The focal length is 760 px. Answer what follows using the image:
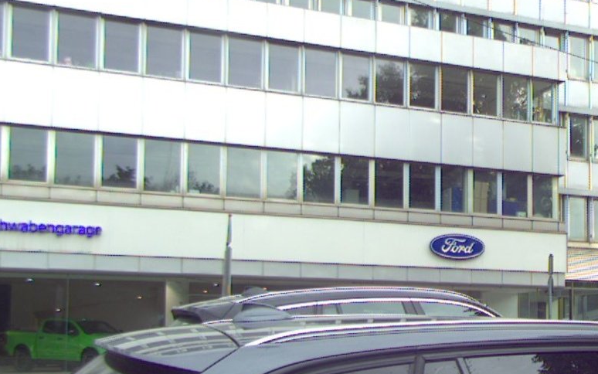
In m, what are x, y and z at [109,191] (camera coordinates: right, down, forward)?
(-5.59, 0.22, 24.64)

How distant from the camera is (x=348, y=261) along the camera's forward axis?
25811 millimetres

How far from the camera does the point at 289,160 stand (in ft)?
90.7

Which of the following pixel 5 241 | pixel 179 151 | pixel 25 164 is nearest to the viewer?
pixel 5 241

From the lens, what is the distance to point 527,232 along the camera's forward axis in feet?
89.7

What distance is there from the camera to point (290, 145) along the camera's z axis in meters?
26.3

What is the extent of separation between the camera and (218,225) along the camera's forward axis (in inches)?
989

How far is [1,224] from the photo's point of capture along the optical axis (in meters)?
23.9

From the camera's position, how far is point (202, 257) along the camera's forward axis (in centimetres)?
2489

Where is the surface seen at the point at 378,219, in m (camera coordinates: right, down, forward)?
(2.78, 1.04, 26.21)

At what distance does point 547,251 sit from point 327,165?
8.72 m

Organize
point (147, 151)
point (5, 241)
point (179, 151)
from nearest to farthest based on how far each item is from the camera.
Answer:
1. point (5, 241)
2. point (179, 151)
3. point (147, 151)

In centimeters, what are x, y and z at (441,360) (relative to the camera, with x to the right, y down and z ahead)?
(42, 48, 216)

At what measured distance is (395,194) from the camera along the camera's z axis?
30468 millimetres

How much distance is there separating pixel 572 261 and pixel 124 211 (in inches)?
718

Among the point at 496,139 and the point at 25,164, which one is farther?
the point at 25,164

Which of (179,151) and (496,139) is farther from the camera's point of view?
(496,139)

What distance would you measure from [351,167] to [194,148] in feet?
18.6

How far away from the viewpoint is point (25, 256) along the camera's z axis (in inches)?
942

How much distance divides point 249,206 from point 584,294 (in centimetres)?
2161

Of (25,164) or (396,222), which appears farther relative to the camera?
(25,164)

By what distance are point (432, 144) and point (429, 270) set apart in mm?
4294

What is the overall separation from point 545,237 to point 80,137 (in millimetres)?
16647
